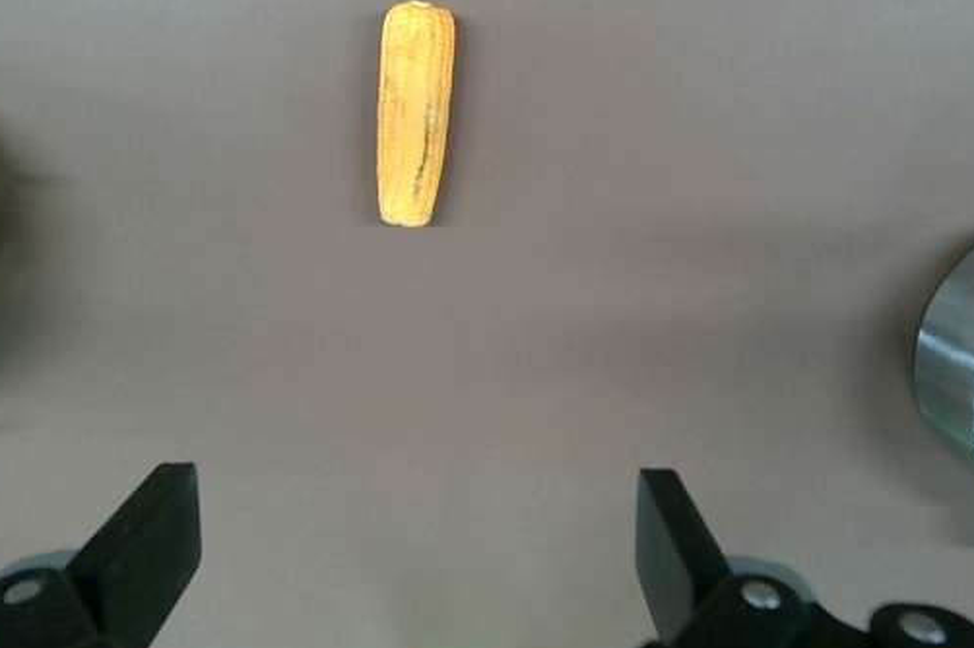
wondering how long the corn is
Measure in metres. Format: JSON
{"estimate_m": 0.153}
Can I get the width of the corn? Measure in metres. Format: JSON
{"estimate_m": 0.046}
